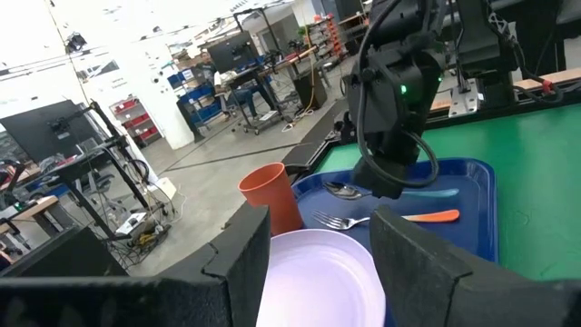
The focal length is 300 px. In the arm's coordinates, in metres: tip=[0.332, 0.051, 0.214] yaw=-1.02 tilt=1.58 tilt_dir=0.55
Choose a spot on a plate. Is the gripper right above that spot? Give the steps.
Plate: pixel (318, 282)
Where the gripper would land: below the image
Gap right in the image ~ -0.054 m
Gap up in the image ~ 0.212 m
Image right, in the arm's axes = (cos(yaw), sin(yaw)) = (cos(-1.02), sin(-1.02)) = (0.523, -0.852)
Image up, in the arm's axes = (-sin(yaw), cos(yaw)) = (0.852, 0.523)
Move = gap right * image right + gap up * image up = -0.054 * (0.523, -0.852) + 0.212 * (0.852, 0.523) = (0.152, 0.157) m
Goal = tip + move = (0.332, 0.051) + (0.152, 0.157) = (0.484, 0.208) m
Distance to move = sqrt(0.152**2 + 0.157**2) = 0.219 m
Lined up (within 0.02 m)? 0.219 >= 0.02, so no
